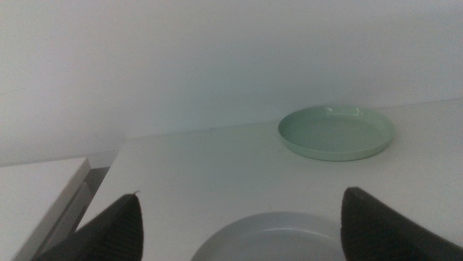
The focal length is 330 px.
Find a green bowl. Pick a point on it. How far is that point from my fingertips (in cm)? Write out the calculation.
Where the fingertips would meet: at (242, 216), depth ≈ 11.9 cm
Green bowl: at (337, 132), depth ≈ 59.7 cm
Forward = object depth - fingertip depth = 59.7 - 11.9 = 47.8 cm
Right of the fingertips ≈ 18.9 cm
Down from the fingertips ≈ -2.8 cm
Total distance = √(forward² + right² + down²) = √(47.8² + 18.9² + (-2.8)²) = 51.5 cm
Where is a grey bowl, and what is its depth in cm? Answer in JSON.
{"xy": [275, 243], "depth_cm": 36.9}
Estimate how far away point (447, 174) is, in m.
0.448
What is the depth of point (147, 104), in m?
0.640
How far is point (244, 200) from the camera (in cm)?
44.6
